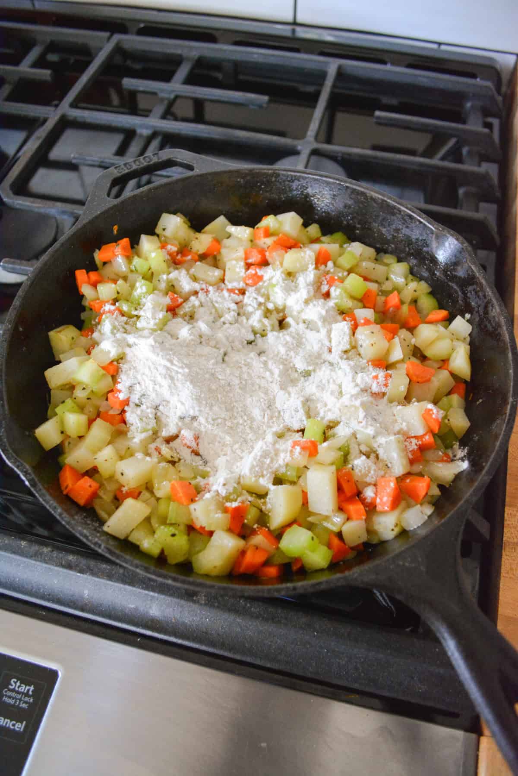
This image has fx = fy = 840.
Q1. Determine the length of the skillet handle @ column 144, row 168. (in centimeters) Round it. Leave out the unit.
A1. 10

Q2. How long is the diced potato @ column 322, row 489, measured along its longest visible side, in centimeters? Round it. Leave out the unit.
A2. 3

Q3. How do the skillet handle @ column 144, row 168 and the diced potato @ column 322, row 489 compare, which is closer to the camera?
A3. diced potato

